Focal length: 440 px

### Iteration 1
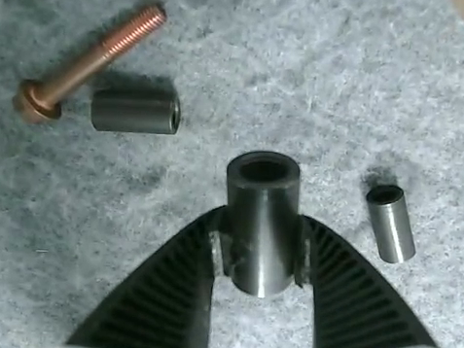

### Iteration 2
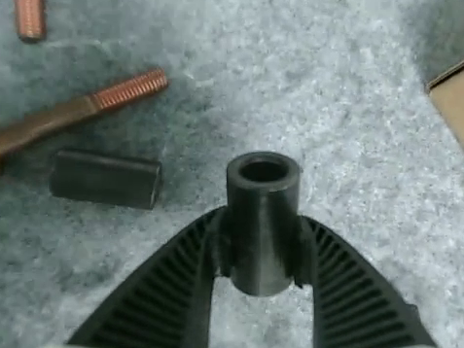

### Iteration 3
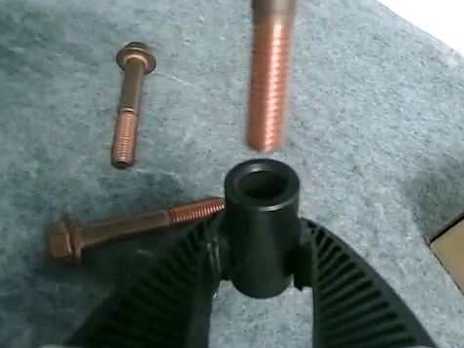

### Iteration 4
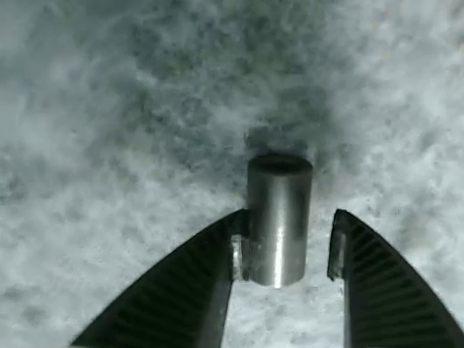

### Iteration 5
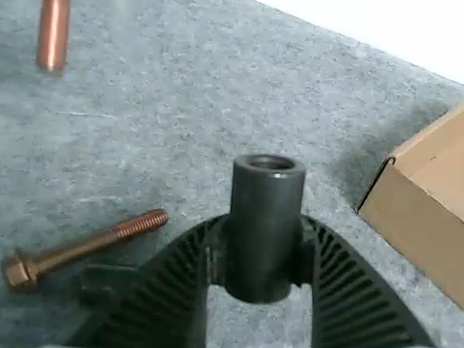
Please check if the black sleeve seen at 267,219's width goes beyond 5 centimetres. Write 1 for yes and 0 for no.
0
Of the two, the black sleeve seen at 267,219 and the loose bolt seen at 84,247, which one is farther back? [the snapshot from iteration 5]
the loose bolt
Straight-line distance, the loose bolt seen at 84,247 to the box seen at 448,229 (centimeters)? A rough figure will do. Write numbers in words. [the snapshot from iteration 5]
eighteen centimetres
